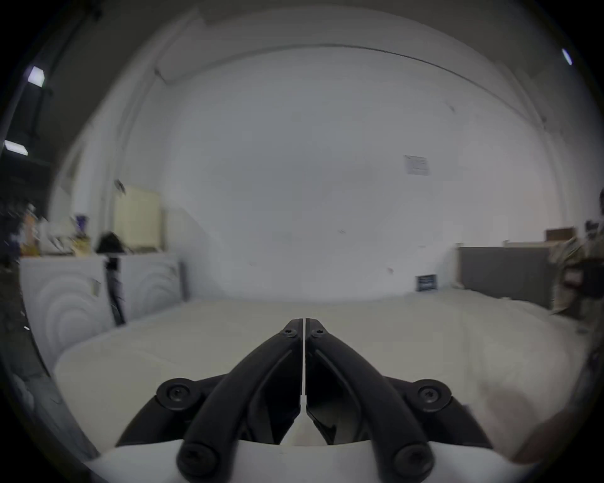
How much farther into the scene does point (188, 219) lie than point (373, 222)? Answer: 0.24 m.
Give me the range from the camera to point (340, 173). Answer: 1.21 m.
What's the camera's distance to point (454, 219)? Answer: 1.05 m.
